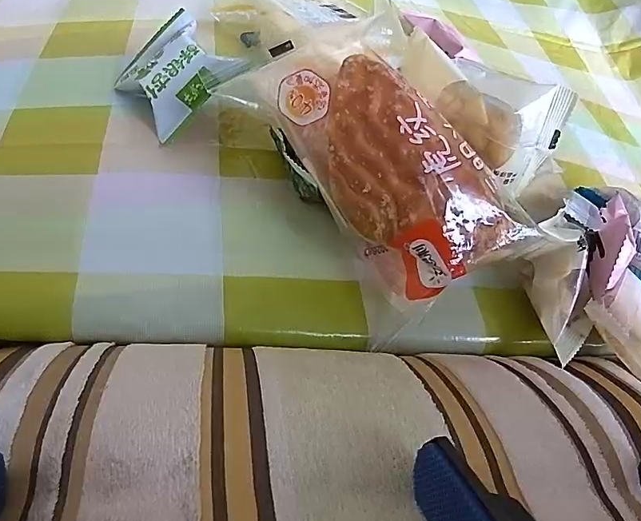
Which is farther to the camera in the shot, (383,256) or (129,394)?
(383,256)

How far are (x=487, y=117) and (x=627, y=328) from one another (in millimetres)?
113

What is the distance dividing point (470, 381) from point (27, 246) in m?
0.177

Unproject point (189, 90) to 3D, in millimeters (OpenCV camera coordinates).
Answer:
(-60, -84, 224)

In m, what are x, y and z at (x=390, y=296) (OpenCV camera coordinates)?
(0.028, 0.013, 0.192)

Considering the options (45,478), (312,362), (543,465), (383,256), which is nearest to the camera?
(45,478)

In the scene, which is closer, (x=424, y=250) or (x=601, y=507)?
(x=601, y=507)

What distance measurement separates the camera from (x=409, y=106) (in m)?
0.165

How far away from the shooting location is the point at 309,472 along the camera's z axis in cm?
10.9

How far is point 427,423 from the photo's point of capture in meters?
0.130

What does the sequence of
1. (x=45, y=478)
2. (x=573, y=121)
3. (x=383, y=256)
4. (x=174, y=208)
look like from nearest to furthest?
1. (x=45, y=478)
2. (x=383, y=256)
3. (x=174, y=208)
4. (x=573, y=121)

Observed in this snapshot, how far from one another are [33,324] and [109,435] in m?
0.079

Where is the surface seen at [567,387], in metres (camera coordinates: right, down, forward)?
(0.094, 0.043, 0.163)

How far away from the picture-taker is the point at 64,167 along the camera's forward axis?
206 millimetres

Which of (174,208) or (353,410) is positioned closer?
(353,410)

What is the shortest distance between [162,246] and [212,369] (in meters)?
0.073

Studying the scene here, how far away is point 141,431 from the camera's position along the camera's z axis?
112 mm

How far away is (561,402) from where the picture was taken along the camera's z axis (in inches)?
6.01

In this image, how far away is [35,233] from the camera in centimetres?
18.1

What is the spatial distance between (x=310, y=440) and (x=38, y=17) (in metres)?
0.348

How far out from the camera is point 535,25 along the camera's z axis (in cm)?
48.4

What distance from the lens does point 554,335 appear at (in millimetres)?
197

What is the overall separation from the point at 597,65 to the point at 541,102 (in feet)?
1.314
